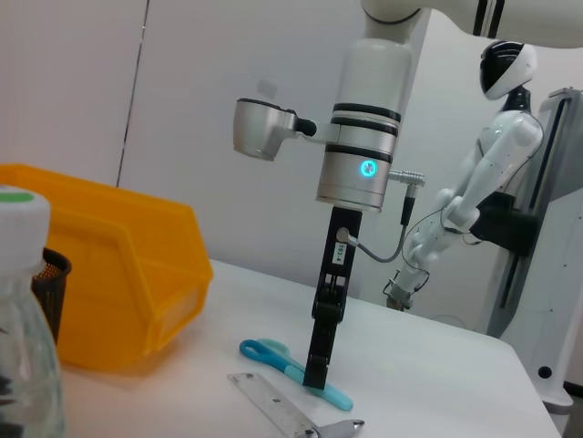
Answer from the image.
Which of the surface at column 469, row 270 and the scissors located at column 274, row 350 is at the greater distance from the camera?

the surface at column 469, row 270

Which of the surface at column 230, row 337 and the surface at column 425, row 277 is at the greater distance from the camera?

the surface at column 425, row 277

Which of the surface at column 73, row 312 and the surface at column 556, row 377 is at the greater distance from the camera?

the surface at column 556, row 377

